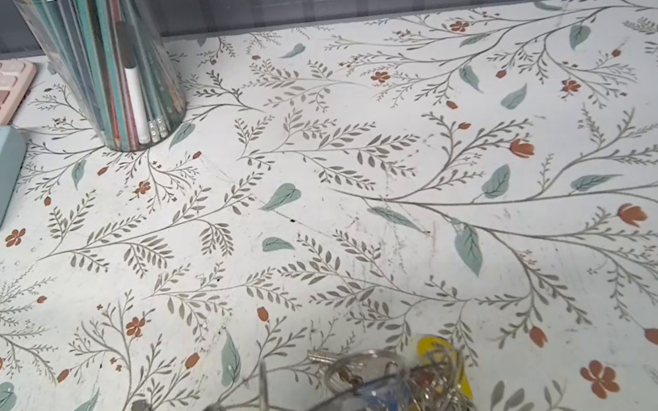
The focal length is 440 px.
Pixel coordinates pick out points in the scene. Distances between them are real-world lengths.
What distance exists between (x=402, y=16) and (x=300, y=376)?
0.34 metres

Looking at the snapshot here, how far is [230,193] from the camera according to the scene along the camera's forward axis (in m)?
0.33

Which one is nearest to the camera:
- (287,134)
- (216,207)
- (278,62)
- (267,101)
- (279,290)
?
(279,290)

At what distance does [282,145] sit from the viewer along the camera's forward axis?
1.177 ft

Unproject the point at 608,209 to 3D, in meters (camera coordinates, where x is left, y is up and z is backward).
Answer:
(-0.172, -0.002, -0.304)

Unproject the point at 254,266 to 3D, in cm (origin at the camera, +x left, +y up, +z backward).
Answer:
(5.2, -3.9, -29.6)

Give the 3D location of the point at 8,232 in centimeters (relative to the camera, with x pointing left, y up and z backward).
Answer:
(26.1, -2.1, -32.8)

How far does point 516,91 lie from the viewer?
0.37m

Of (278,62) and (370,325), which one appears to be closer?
(370,325)

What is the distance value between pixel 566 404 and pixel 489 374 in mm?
36

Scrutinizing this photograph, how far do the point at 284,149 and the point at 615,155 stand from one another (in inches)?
9.02

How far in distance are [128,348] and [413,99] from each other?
27.8 centimetres

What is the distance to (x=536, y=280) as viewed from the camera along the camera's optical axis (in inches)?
11.00

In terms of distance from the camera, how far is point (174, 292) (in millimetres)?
289

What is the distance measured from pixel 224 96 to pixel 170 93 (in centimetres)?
5.2

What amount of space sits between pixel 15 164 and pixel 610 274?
0.45 m

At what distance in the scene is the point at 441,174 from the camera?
330 millimetres

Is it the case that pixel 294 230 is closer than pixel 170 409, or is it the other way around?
pixel 170 409

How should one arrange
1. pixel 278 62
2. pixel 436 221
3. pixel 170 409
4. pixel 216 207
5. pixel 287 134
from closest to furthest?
1. pixel 170 409
2. pixel 436 221
3. pixel 216 207
4. pixel 287 134
5. pixel 278 62

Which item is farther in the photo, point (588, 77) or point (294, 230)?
point (588, 77)

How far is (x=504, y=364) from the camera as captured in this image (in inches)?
9.94

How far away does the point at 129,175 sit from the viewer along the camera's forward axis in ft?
1.16

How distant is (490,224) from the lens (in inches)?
11.94
